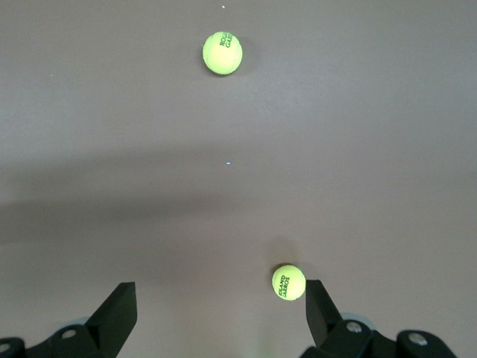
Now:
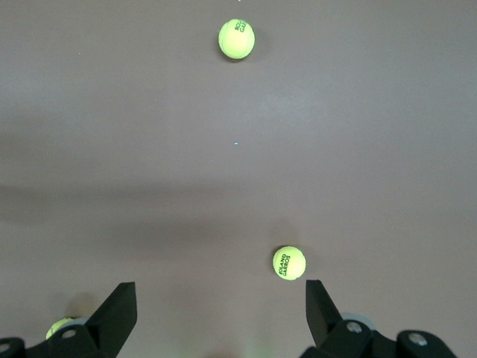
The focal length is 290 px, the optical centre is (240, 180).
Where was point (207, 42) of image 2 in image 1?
[191, 56]
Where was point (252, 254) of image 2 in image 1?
[250, 273]
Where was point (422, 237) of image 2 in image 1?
[423, 248]
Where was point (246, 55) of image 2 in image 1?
[233, 70]
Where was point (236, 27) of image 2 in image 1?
[221, 43]
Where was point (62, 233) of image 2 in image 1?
[53, 262]
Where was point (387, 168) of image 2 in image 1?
[387, 181]
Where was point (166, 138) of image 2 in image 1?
[154, 161]
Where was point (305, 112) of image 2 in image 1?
[300, 126]
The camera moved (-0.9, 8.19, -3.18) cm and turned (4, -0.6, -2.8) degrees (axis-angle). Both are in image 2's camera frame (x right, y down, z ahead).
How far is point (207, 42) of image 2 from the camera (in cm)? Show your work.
Match in image 1: (191, 56)
Lens distortion: small
Without the rotation = (191, 56) rotated by (-4, 0.6, 2.8) degrees = (201, 77)
Parallax in y = 77 - 42 = 35 px
Pixels from centre = 77 - 180 = -103 px
Depth = (focal length · move down - pixels from centre · move ahead) / parallax = (290 · 8.19 - (-103) · (-3.18)) / 35 = (2375.1 - 327.54) / 35 = 2047.56 / 35 = 58.5 cm
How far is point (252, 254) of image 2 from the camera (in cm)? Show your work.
Match in image 1: (250, 273)
Lens distortion: small
Without the rotation = (250, 273) rotated by (-4, 0.6, 2.8) degrees = (248, 296)
Parallax in y = 296 - 254 = 42 px
Pixels from centre = 296 - 180 = 116 px
Depth = (focal length · move down - pixels from centre · move ahead) / parallax = (290 · 8.19 - 116 · (-3.18)) / 42 = (2375.1 - (-368.88)) / 42 = 2743.98 / 42 = 65.3 cm
